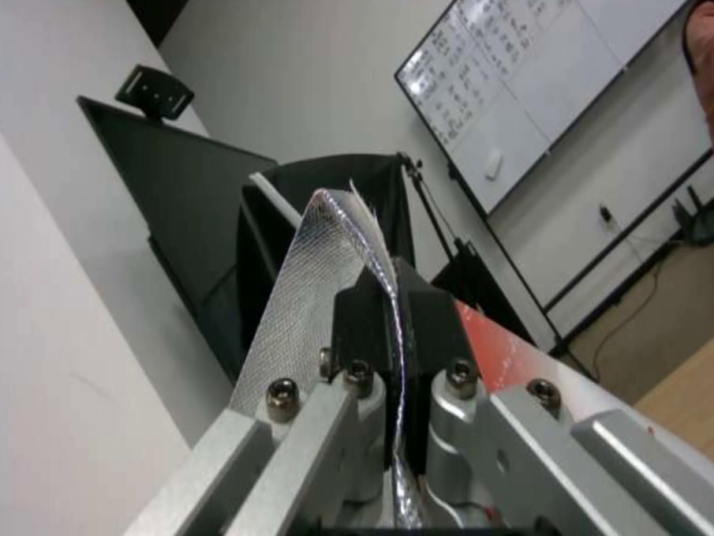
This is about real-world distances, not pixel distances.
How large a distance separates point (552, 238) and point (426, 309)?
2.833 m

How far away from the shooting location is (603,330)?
240.4 centimetres

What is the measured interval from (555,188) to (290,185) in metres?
2.067

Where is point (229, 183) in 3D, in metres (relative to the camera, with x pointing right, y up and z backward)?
(-0.373, 0.185, -1.122)

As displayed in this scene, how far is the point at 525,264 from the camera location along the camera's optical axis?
8.768 feet

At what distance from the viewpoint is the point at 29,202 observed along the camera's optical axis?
835 mm

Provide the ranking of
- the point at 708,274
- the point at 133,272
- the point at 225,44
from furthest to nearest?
the point at 225,44
the point at 708,274
the point at 133,272

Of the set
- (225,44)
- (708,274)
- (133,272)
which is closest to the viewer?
(133,272)

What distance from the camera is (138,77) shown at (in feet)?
3.550

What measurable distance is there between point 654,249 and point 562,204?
60.2 centimetres

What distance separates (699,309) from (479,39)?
5.109ft

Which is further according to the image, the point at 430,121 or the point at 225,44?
the point at 225,44

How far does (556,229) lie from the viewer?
2608 mm

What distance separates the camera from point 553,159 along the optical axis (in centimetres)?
255.9

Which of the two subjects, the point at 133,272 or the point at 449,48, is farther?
the point at 449,48

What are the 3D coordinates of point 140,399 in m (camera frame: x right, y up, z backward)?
(-0.466, -0.212, -0.824)

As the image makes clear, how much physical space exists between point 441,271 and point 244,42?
6.323 feet

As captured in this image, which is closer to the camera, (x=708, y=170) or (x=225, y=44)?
(x=708, y=170)

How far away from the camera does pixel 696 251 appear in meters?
2.241

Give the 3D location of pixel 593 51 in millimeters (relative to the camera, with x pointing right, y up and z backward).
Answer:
(1335, 914, -2149)

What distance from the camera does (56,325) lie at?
0.850 metres

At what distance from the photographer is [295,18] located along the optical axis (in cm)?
275.0

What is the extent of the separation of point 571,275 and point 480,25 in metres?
1.386
